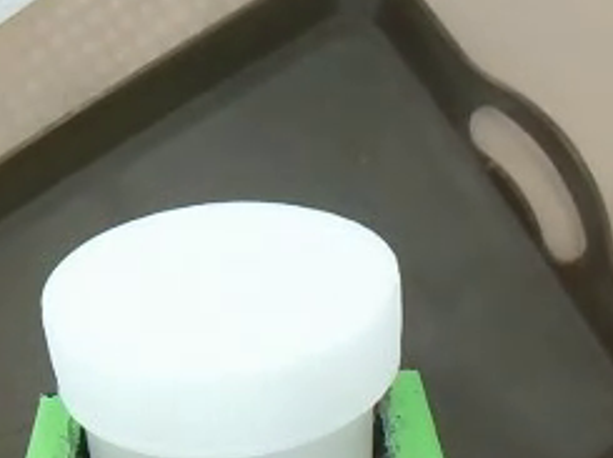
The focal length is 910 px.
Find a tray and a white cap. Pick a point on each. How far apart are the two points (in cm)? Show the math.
Tray: at (334, 98), depth ≈ 43.5 cm
White cap: at (216, 331), depth ≈ 11.9 cm
Gap in the image plane ≈ 9.5 cm
Depth gap = 43.5 - 11.9 = 31.6 cm
Total distance = √(gap in the image plane² + depth gap²) = √(9.5² + 31.6²) = 33.0 cm
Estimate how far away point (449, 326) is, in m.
0.409
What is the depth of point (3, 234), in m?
0.438
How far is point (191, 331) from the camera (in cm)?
11.9
